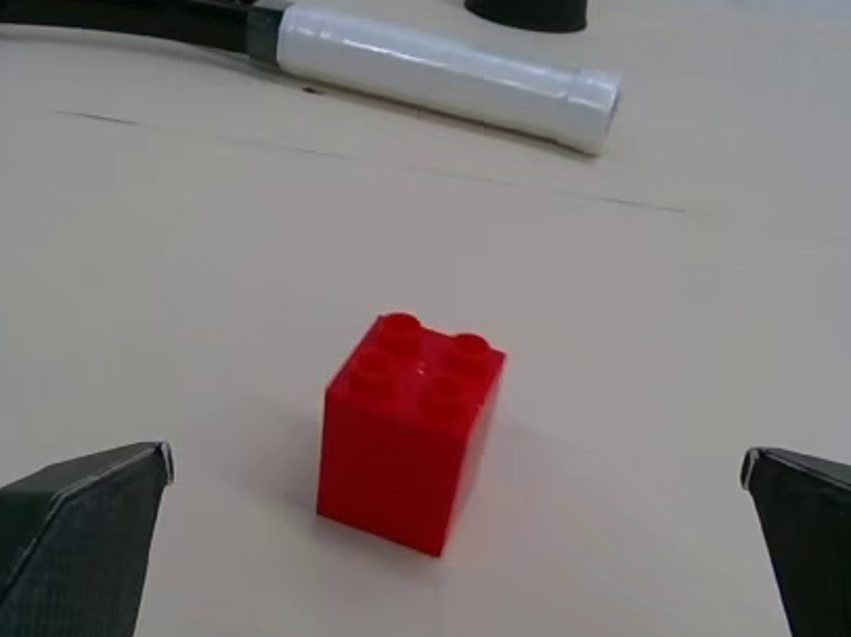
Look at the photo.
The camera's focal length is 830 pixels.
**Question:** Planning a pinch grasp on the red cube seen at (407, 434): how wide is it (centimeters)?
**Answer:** 3 cm, roughly.

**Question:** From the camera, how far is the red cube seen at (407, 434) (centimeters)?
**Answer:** 16 cm.

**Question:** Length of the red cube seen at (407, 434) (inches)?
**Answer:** Around 2 in, longest side.

